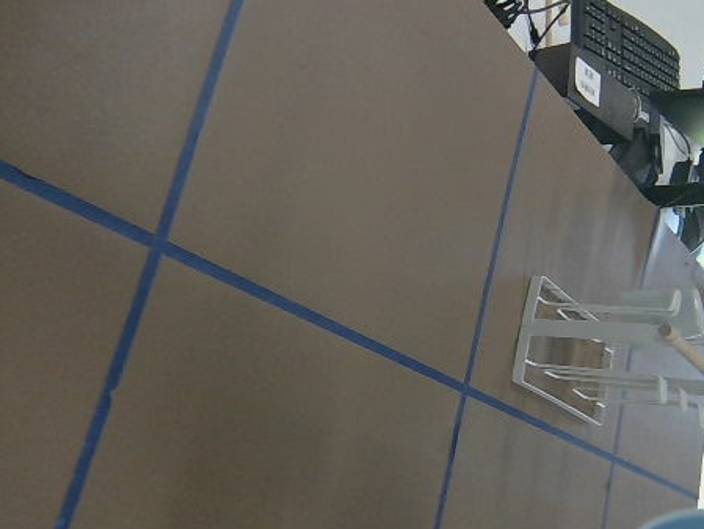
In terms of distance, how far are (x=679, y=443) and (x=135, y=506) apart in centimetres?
103.9

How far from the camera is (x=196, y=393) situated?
0.525 meters

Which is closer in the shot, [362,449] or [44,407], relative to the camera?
[44,407]

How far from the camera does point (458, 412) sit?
0.759 meters

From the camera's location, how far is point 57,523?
45.0 cm

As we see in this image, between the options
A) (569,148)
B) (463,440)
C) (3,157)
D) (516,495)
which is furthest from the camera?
(569,148)

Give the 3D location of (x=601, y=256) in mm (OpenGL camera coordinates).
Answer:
(349, 11, -1011)

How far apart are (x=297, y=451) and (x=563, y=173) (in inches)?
20.95

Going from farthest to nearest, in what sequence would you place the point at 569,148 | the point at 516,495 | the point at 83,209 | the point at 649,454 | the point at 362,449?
1. the point at 649,454
2. the point at 569,148
3. the point at 516,495
4. the point at 362,449
5. the point at 83,209

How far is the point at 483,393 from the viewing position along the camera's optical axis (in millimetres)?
794

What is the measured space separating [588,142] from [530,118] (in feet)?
0.517

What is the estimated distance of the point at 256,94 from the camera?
564 mm

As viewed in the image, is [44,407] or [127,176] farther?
[127,176]

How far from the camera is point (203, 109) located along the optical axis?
1.734 feet

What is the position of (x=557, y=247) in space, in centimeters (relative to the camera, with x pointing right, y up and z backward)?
(26.0, 2.2, -91.6)

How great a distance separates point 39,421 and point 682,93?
0.959m

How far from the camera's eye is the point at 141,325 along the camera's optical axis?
0.493 metres

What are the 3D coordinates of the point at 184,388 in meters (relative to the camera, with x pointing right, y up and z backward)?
(-0.118, -0.088, -0.517)

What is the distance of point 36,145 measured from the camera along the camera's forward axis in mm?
443

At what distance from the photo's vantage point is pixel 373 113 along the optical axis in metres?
0.662

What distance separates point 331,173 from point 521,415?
405mm

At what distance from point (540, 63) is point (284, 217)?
24.35 inches

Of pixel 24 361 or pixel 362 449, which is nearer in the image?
pixel 24 361
